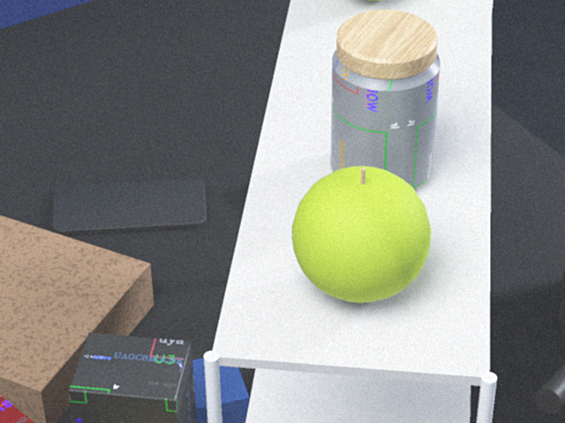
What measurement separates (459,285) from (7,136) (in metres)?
0.859

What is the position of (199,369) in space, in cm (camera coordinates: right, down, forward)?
(-7.1, 13.4, 120.3)

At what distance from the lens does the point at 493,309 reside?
1.366 metres

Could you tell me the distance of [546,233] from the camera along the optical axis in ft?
4.776

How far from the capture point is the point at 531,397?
1274mm

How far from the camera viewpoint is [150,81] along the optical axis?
168.3 cm

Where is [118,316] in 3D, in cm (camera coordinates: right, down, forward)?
(-15.1, 9.7, 131.1)

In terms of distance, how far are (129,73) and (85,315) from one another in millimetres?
487

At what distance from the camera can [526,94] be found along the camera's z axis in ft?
9.643

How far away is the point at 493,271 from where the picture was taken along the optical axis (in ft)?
4.623

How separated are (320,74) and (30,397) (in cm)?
40.1

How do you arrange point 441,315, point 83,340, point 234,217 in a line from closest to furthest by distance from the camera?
point 441,315 < point 83,340 < point 234,217

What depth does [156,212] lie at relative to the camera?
4.837 feet

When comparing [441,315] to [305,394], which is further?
[305,394]

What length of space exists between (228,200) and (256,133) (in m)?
0.125

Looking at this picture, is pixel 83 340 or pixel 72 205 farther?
pixel 72 205

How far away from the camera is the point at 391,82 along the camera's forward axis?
870 mm

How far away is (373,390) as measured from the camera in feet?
3.383

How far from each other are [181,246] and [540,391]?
0.478m

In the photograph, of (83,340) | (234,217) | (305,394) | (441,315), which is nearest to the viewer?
(441,315)

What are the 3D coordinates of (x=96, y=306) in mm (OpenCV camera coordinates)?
(-169, 86, 1295)

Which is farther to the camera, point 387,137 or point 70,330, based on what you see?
point 70,330
